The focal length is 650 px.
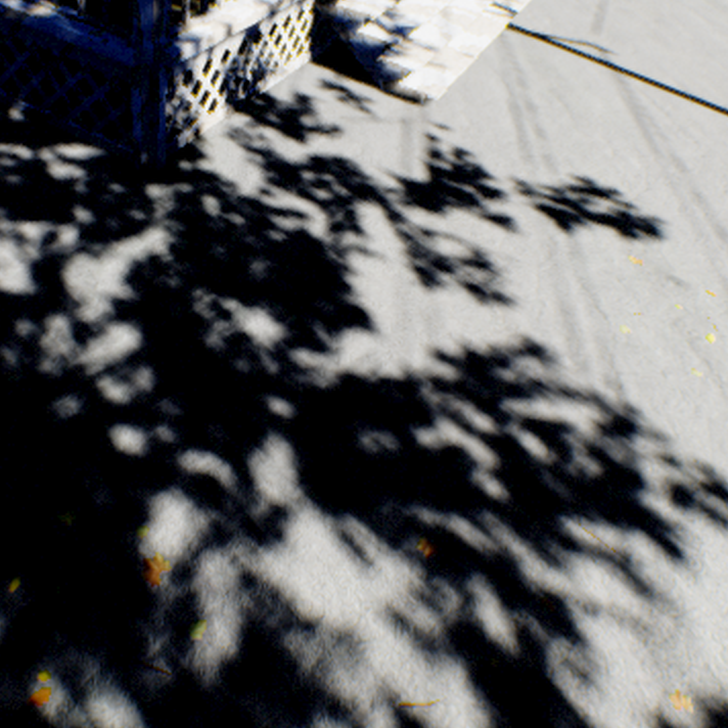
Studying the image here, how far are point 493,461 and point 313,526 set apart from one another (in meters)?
1.21

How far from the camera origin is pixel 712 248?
635 cm

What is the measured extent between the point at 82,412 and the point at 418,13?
6.31 metres

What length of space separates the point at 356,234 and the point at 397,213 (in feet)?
1.73

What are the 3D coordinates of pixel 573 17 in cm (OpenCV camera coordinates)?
(320, -539, 1025)

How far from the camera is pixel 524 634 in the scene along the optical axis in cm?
352

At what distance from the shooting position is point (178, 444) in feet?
12.0

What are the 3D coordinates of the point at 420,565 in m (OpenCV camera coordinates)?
(0.26, 1.01, 3.60)

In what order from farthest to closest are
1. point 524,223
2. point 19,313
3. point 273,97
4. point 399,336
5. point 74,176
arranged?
point 273,97 → point 524,223 → point 74,176 → point 399,336 → point 19,313

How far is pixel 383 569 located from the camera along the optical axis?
353cm

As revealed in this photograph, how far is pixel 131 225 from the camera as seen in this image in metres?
4.79

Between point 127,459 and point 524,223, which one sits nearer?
point 127,459

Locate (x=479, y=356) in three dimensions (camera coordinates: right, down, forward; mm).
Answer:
(759, -75, 4729)

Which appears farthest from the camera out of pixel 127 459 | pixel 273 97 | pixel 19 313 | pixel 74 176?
pixel 273 97

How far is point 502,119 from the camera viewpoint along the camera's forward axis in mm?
7324

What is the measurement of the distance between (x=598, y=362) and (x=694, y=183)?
3327mm

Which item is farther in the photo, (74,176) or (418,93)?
(418,93)

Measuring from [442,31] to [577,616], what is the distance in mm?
6686

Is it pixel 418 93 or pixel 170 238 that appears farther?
pixel 418 93

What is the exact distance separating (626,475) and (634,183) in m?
3.73

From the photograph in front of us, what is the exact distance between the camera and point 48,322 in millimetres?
3989

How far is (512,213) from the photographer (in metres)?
6.06

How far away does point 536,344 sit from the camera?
4.95 metres
